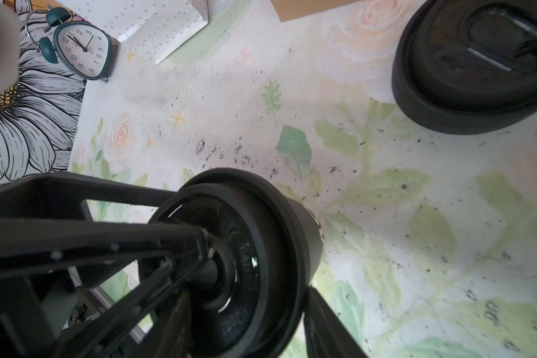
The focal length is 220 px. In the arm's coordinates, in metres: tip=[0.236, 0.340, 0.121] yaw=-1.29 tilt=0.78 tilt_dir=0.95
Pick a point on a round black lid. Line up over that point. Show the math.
Round black lid: at (478, 65)
Spot straight below the gripper: (249, 296)
Gap right in the picture ≈ 0.102 m
Gap up in the picture ≈ 0.110 m
Picture right, in the arm's axes = (cos(yaw), sin(yaw)) = (cos(-1.29), sin(-1.29)) = (0.277, -0.961)
Picture up, in the arm's axes = (-sin(yaw), cos(yaw)) = (0.961, 0.277)
Move = gap right · picture right + gap up · picture up = 0.102 · (0.277, -0.961) + 0.110 · (0.961, 0.277) = (0.134, -0.068) m
Goal = tip + move = (0.236, 0.340) + (0.134, -0.068) = (0.370, 0.272) m
Distance to move = √(0.134² + (-0.068)²) = 0.150 m
Lined up before the move (within 0.02 m)? 0.150 ≥ 0.02, so no
